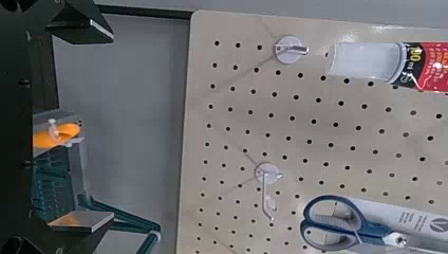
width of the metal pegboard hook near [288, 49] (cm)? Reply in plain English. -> The metal pegboard hook near [288, 49]: about 3.3 centimetres.
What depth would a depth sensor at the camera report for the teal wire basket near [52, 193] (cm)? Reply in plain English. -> It's roughly 32.5 centimetres from the lens.
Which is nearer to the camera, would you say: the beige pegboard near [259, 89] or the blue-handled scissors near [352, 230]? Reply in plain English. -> The blue-handled scissors.
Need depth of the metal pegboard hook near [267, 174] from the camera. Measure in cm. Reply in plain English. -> Close to 33.9 centimetres.
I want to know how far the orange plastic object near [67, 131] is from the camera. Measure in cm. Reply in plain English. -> 20.9 centimetres.
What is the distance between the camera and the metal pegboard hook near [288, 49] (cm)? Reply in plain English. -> 29.2 centimetres from the camera.
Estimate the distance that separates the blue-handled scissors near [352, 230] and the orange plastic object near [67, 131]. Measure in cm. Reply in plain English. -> Close to 30.2 centimetres.
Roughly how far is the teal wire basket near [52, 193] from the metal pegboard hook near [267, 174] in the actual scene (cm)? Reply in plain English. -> Around 31.1 centimetres, point to point.
